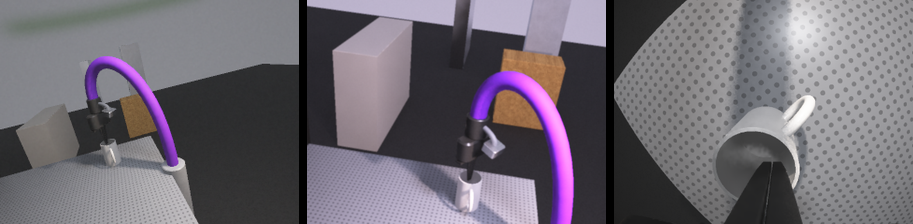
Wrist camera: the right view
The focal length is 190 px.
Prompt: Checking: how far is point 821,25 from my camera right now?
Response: Maybe 21.1 cm.

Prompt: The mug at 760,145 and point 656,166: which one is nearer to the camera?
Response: Looks like the mug at 760,145.

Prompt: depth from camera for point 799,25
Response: Around 21.4 cm.

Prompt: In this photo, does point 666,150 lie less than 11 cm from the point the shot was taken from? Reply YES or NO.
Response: NO

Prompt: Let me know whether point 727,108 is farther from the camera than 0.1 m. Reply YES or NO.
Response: YES

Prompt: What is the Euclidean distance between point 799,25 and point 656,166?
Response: roughly 114.3 cm

